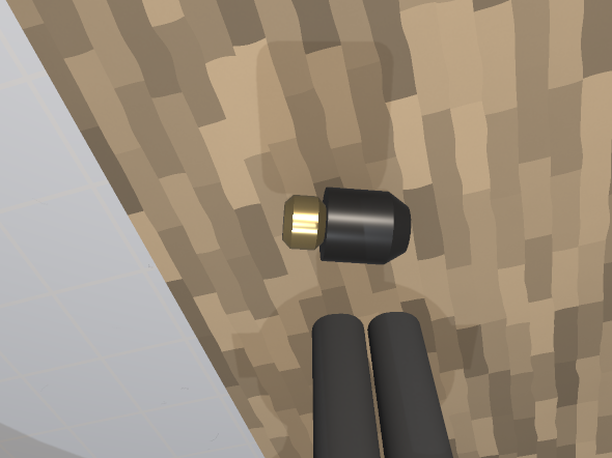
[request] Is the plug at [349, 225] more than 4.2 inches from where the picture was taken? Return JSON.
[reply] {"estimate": true}
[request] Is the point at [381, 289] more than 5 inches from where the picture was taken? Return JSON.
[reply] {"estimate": true}
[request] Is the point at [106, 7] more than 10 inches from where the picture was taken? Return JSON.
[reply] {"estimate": false}
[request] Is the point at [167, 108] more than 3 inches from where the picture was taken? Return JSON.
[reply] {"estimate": true}
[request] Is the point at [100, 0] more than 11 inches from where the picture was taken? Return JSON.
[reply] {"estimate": false}
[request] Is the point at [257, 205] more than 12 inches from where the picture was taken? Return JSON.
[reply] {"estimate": false}
